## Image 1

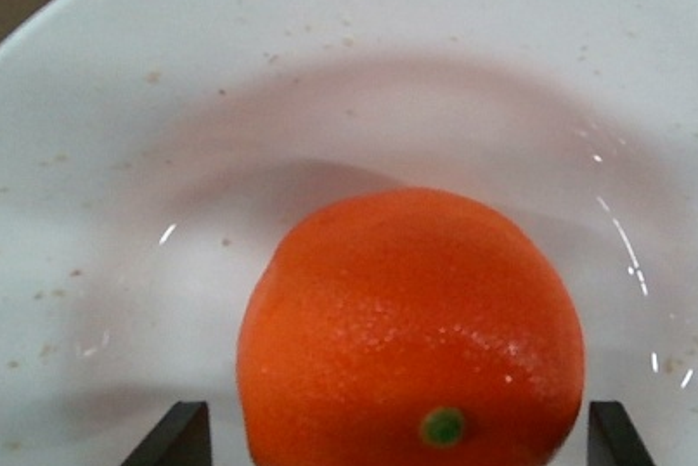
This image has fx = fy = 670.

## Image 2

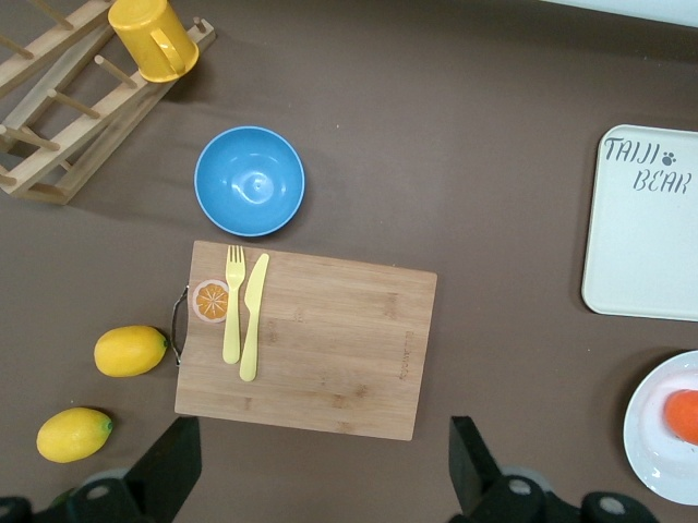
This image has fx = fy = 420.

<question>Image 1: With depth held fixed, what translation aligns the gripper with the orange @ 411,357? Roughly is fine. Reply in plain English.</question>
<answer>0 cm to the right and 3 cm up.</answer>
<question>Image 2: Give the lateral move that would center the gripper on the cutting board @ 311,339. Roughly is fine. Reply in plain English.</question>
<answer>It's 5 cm to the left.</answer>
